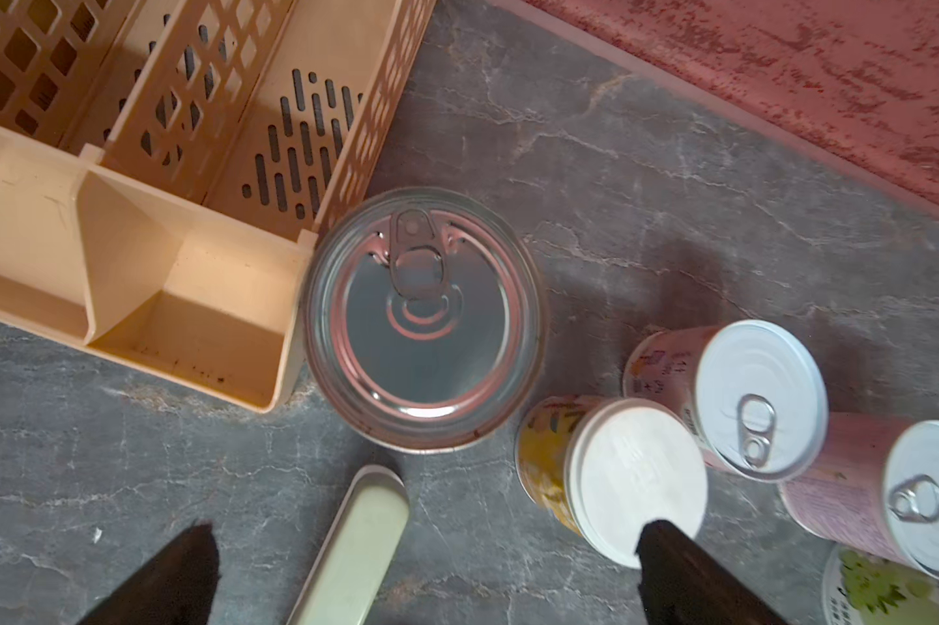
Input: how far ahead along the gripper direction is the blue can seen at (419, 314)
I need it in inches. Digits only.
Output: 2.8
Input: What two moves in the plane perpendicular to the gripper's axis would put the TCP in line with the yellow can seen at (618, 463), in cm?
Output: right by 8.3, down by 5.8
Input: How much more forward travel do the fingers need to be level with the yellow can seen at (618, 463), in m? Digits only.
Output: 0.077
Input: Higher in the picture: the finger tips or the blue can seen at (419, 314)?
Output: the blue can seen at (419, 314)
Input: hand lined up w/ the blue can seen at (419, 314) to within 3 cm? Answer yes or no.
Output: yes
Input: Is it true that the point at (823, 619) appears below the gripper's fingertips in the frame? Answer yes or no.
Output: yes
